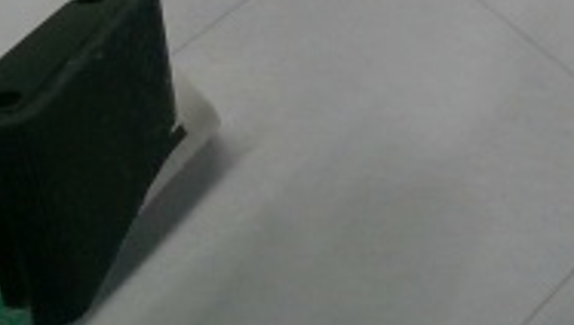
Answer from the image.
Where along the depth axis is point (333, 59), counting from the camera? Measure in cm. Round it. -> Roughly 15 cm.
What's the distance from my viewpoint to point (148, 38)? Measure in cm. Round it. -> Roughly 10 cm.
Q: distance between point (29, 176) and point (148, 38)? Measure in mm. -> Roughly 32 mm.
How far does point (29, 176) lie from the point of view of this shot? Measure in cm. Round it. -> Roughly 8 cm.
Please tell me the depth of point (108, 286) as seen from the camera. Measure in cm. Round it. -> Roughly 14 cm.
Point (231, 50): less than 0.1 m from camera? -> No.
